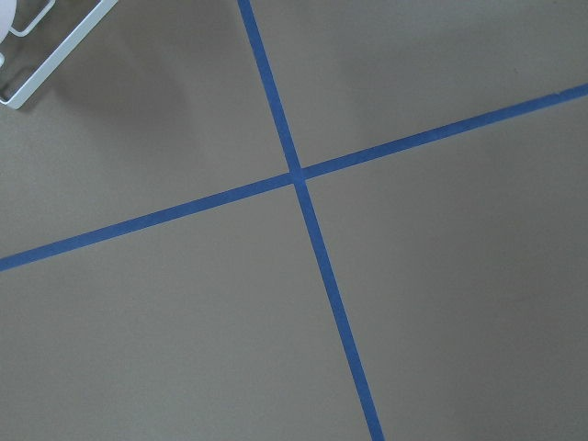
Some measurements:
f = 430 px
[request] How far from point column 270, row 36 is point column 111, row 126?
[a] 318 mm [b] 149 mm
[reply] b
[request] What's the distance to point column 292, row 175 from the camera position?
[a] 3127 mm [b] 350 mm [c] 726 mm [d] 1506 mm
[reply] b
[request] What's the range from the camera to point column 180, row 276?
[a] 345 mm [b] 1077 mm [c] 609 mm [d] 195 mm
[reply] a
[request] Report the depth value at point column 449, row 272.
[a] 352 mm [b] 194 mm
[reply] a
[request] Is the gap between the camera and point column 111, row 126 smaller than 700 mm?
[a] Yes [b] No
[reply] a
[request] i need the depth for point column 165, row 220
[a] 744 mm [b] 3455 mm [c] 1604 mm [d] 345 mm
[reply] d
